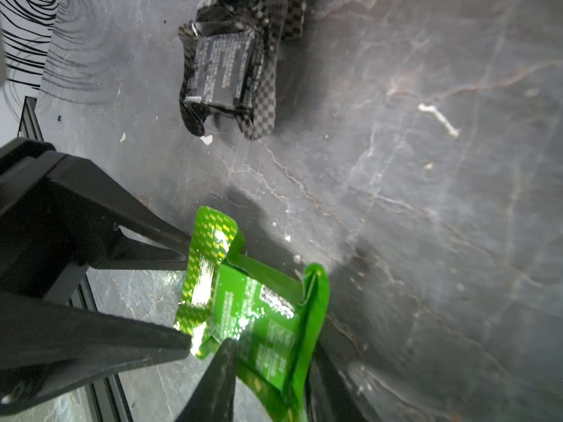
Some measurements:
### Now determine: the spot at pixel [267, 195] or the spot at pixel [406, 90], which is farther from the camera?
the spot at pixel [267, 195]

### Is the bright green cookie packet near [255, 311] more distant from the camera than 3.8 cm?
yes

### What's the depth of the spot at pixel [277, 91] in this frame? Measure in centimeters.
11.6 cm

### So is the black packet near [229, 74] further from the camera than 6 cm, would you say?
yes

### Judging from the image, how far is the bright green cookie packet near [255, 311] from the black packet near [229, 74]? Measure in centimeters.
9.8 cm

